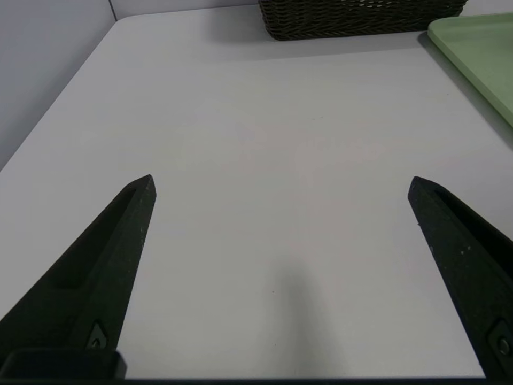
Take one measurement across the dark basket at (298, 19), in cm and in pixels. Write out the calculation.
Real size ~ 20.9 cm
Edge pixels: (263, 20), (434, 20)
Apparent size = 434 - 263 = 171 px
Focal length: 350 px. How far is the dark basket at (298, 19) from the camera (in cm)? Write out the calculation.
Depth = focal length * real size / apparent size = 350 * 20.9 / 171 = 42.8 cm
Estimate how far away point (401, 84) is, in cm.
34.2
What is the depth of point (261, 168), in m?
0.27
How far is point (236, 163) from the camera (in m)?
0.28
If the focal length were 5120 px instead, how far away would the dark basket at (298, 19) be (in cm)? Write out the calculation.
Depth = focal length * real size / apparent size = 5120 * 20.9 / 171 = 625.8 cm
